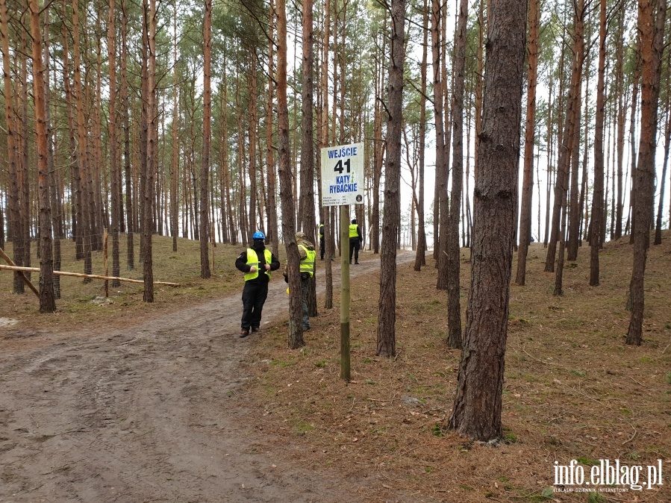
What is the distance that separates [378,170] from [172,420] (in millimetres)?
18887

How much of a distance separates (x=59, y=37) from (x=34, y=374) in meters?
15.2

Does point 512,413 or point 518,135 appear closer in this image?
point 518,135

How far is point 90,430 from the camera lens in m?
4.01

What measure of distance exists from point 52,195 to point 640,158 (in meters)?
21.8

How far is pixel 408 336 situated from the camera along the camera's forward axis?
7338 mm

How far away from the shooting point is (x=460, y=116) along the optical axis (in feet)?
24.6

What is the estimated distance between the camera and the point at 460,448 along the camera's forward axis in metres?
3.49

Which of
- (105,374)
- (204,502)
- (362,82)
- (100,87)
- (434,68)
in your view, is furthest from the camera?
(362,82)

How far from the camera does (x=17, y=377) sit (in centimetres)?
540

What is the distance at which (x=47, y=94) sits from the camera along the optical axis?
10.6 m

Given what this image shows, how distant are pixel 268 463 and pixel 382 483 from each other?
1070mm

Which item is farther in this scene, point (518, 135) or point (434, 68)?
point (434, 68)

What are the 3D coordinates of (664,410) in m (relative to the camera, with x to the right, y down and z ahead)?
(3.72, 1.79, 4.32)

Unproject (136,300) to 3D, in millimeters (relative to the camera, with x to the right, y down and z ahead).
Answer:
(-6048, 1483, 11601)

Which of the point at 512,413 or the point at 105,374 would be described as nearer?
the point at 512,413

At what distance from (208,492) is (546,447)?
3.01 meters

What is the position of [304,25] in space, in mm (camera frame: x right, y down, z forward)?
(-612, -4412, 7461)

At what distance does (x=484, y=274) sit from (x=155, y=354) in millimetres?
5824

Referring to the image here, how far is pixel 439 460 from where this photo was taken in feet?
11.1

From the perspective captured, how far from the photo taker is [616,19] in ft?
54.9

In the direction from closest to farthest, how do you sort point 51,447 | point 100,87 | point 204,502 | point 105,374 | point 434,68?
point 204,502 → point 51,447 → point 105,374 → point 434,68 → point 100,87

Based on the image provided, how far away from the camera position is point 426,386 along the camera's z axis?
503 centimetres
